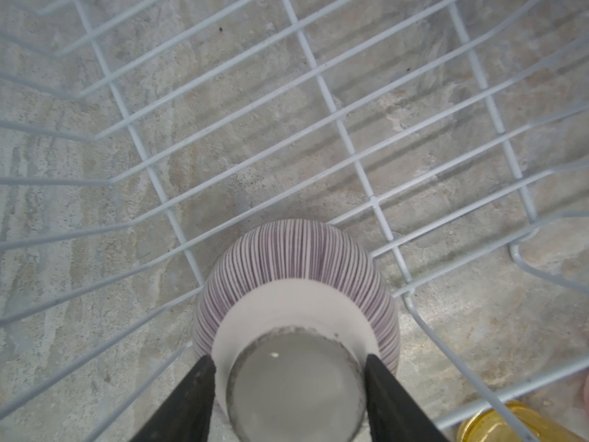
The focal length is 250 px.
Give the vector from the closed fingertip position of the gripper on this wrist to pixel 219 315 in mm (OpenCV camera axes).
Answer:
(-29, -15, 13)

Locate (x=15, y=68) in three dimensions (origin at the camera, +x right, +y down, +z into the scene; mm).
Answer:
(-191, -97, 167)

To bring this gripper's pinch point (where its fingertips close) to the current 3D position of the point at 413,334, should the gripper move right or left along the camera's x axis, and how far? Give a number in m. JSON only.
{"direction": "right", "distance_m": 0.084}

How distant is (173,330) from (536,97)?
0.282 meters

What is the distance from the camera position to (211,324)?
0.108 metres

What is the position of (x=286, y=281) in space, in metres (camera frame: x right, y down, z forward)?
(-0.003, 0.024, 0.101)

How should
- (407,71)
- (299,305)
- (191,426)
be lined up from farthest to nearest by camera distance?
(407,71) > (299,305) > (191,426)

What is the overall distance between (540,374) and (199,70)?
0.980 ft

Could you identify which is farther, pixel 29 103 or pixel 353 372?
pixel 29 103

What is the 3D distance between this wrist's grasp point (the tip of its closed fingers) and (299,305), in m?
0.023

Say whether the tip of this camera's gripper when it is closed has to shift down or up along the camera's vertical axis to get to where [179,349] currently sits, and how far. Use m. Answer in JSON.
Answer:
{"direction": "down", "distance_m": 0.031}

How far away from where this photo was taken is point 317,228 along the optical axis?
12.2 centimetres

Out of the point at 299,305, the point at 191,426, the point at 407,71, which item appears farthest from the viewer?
the point at 407,71

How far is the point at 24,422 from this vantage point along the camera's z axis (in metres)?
0.172

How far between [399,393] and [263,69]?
177mm

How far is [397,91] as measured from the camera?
0.165m

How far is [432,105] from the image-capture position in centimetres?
16.5

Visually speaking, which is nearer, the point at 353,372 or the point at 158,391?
the point at 353,372

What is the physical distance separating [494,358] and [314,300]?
0.158m

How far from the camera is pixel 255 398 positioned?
0.087 meters

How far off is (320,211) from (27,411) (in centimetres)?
25.2

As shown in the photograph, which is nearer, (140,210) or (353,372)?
(353,372)

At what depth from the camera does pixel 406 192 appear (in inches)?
6.57

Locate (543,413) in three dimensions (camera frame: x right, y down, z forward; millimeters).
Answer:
(169, 122, 170)

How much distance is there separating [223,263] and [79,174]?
133 mm

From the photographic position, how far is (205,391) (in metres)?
0.081

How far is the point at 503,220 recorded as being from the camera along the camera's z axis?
0.548 feet
